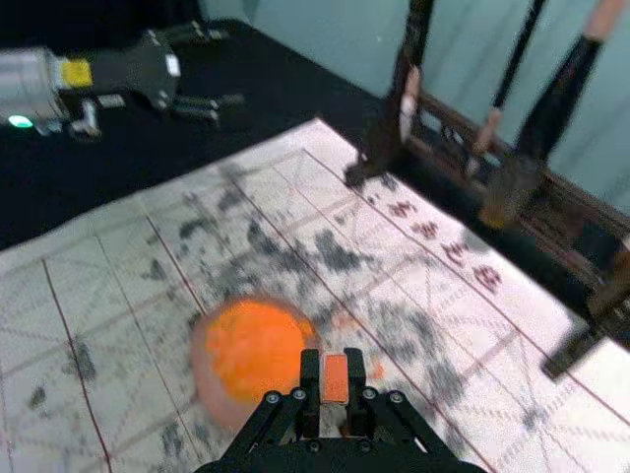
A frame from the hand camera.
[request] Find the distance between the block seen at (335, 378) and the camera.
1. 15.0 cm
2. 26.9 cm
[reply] 1
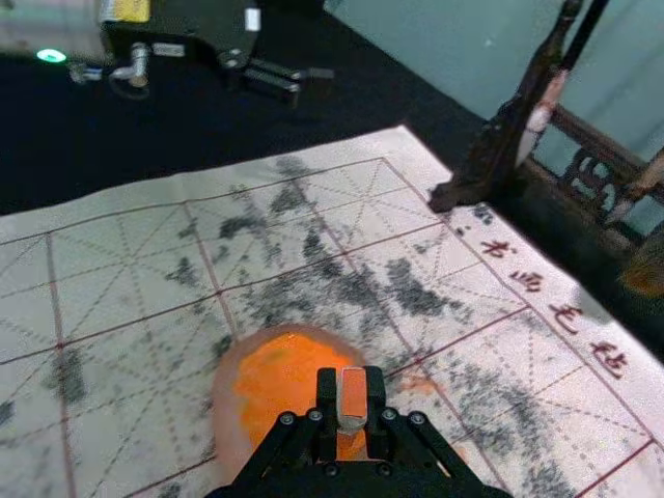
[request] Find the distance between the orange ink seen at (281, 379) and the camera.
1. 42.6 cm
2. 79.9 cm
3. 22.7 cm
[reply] 3
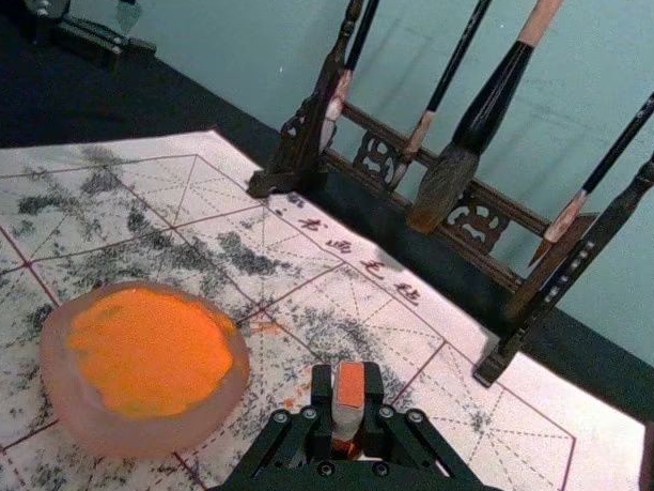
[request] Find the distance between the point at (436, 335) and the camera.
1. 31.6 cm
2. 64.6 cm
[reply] 1
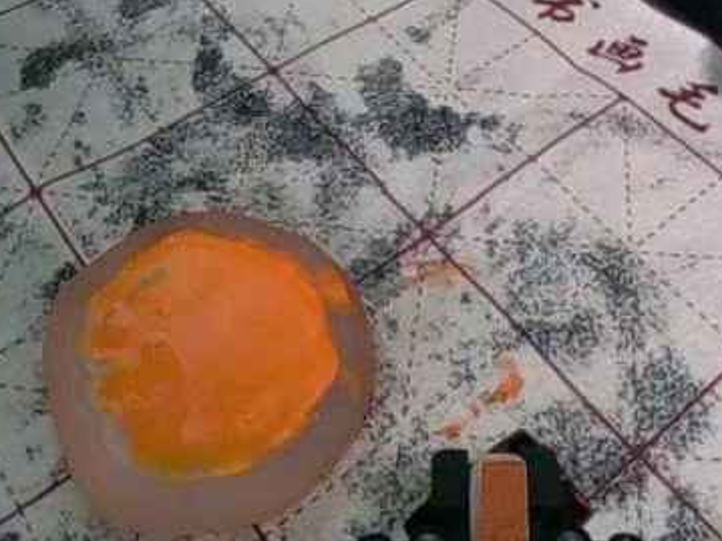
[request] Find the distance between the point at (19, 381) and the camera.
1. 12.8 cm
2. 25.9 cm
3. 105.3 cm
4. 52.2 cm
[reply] 2
